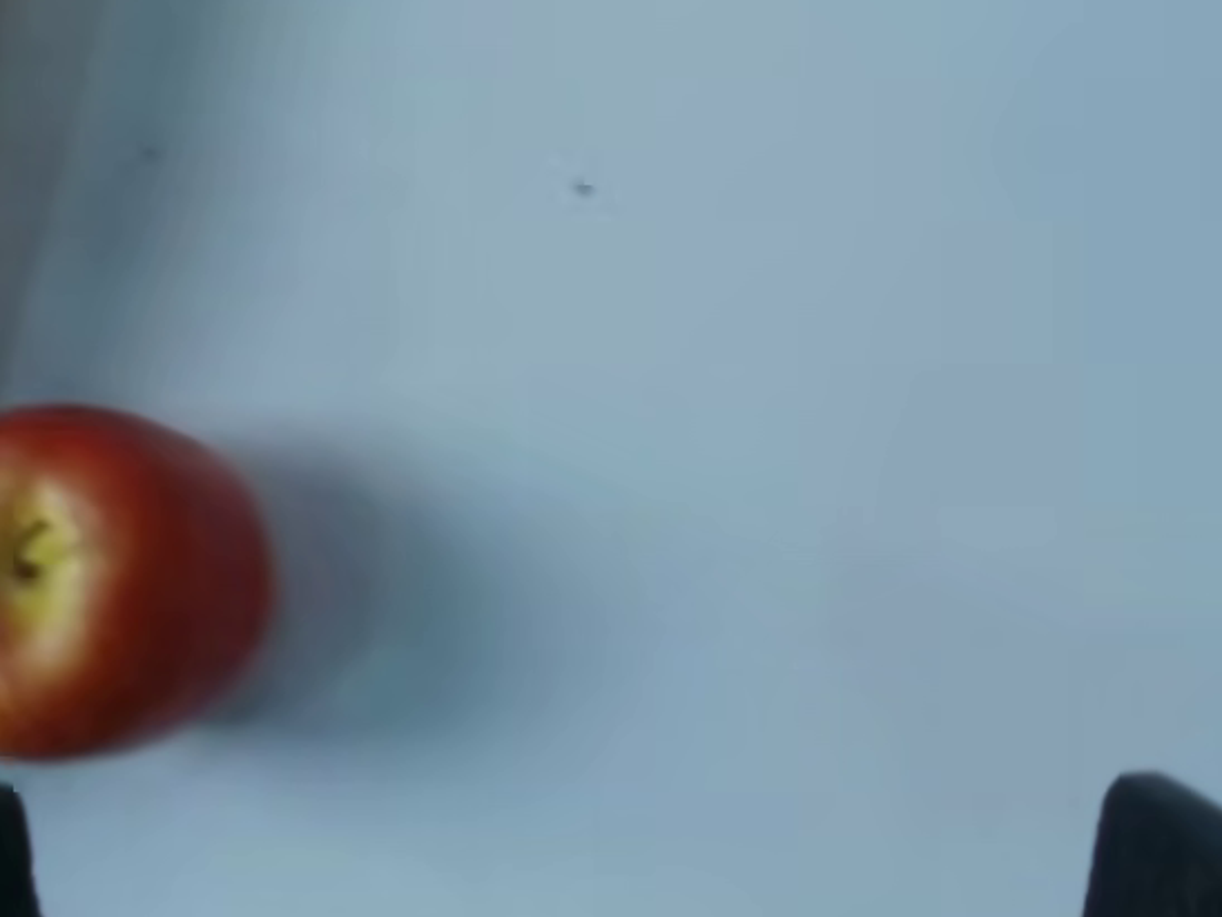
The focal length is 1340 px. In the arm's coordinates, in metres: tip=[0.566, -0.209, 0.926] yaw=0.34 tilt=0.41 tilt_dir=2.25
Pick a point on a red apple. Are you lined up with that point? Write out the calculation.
Red apple: pixel (68, 581)
Spot straight below the gripper: (648, 598)
Offset right in the picture ≈ -0.113 m
Offset up in the picture ≈ 0.009 m
Picture right, in the arm's axes = (cos(yaw), sin(yaw)) = (cos(0.34), sin(0.34)) = (0.943, 0.333)
Picture up, in the arm's axes = (-sin(yaw), cos(yaw)) = (-0.333, 0.943)
Move = offset right · picture right + offset up · picture up = -0.113 · (0.943, 0.333) + 0.009 · (-0.333, 0.943) = (-0.110, -0.029) m
Target = tip + move = (0.566, -0.209) + (-0.110, -0.029) = (0.456, -0.238) m
Length of the move = √((-0.110)² + (-0.029)²) = 0.114 m
Lined up (within 0.02 m)? 0.114 ≥ 0.02, so no
